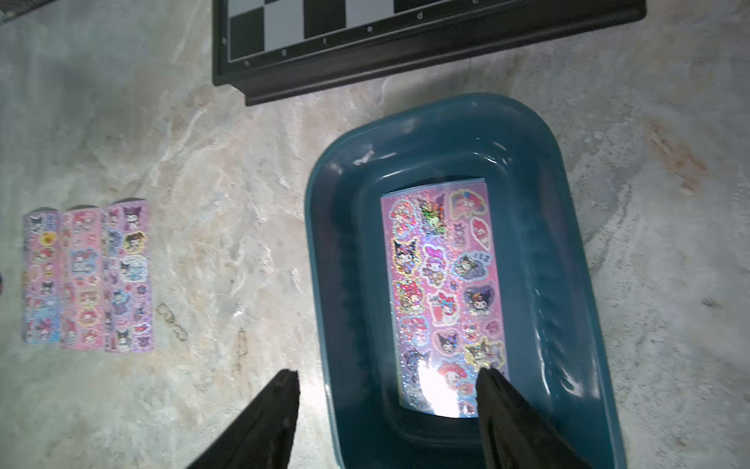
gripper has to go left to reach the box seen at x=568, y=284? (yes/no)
no
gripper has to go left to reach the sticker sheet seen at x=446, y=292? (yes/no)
no
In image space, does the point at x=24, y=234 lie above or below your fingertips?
above
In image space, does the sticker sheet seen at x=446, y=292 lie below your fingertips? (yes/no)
no
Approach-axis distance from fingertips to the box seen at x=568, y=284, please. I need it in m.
0.069
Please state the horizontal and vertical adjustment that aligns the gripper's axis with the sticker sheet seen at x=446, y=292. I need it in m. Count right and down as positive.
0.051, 0.047
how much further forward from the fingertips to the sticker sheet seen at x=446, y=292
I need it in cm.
10.7
